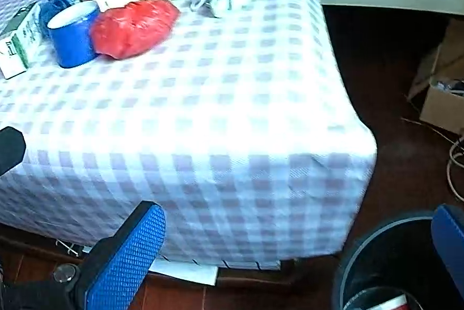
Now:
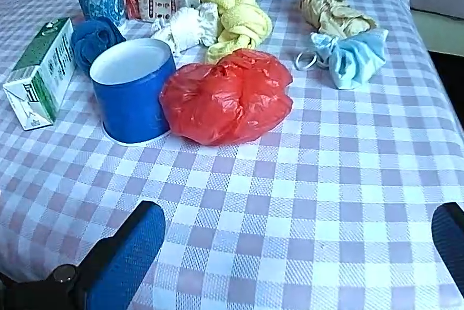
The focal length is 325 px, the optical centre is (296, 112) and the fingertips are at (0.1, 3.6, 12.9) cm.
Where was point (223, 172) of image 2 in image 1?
[125, 71]
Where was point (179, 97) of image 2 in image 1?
[98, 28]
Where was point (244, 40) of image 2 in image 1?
out of view
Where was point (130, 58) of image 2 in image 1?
[72, 13]
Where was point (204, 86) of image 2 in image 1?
[112, 17]
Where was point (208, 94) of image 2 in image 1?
[112, 20]
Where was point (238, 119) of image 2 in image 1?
[130, 33]
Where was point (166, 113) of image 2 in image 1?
[93, 42]
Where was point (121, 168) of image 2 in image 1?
[66, 81]
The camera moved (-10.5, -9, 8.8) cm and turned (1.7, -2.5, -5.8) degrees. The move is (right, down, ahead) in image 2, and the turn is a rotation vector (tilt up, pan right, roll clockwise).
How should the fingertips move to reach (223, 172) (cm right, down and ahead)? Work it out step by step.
In image 1: (125, 71)
Lens distortion: too large to triangulate
Depth by eye: about 21.2 cm
Right of the camera: about -4.9 cm
Down from the camera: about 4.1 cm
From the fingertips = (right, down, depth) - fingertips = (-4.9, 4.1, 21.2) - (0.1, 3.6, 12.9) = (-5.0, 0.5, 8.3) cm
Between the fingers? no
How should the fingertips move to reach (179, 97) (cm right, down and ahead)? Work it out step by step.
In image 1: (98, 28)
Lens distortion: too large to triangulate
Depth by eye: about 21.3 cm
Right of the camera: about -8.1 cm
Down from the camera: about -1.0 cm
From the fingertips = (right, down, depth) - fingertips = (-8.1, -1.0, 21.3) - (0.1, 3.6, 12.9) = (-8.2, -4.6, 8.4) cm
Between the fingers? no
